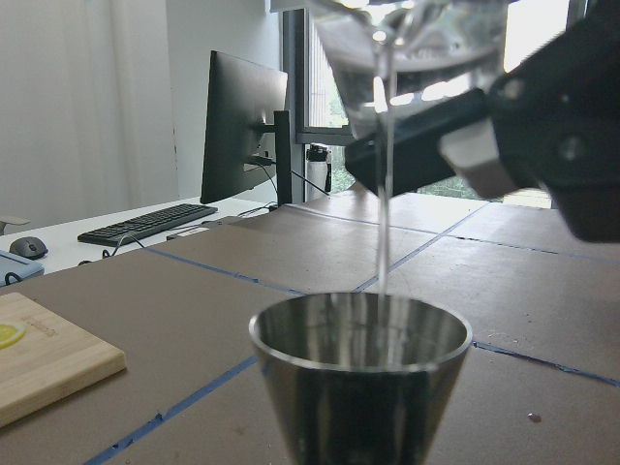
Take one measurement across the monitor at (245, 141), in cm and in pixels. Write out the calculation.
True span ≈ 31.2 cm
Edges: (245, 189), (247, 61)
Apparent span = sqrt((247 - 245)^2 + (189 - 61)^2) = 128 px
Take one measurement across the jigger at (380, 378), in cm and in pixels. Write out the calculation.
True span ≈ 8.1 cm
Edges: (264, 378), (455, 378)
Apparent span = 455 - 264 = 191 px
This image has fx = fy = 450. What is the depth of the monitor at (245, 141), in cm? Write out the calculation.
Depth = focal length * true span / apparent span = 450 * 31.2 / 128 = 109.7 cm
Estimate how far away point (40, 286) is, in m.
0.615
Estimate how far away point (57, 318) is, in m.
0.486
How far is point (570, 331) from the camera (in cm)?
50.3
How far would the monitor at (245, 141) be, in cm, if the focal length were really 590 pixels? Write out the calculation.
Depth = focal length * true span / apparent span = 590 * 31.2 / 128 = 143.8 cm
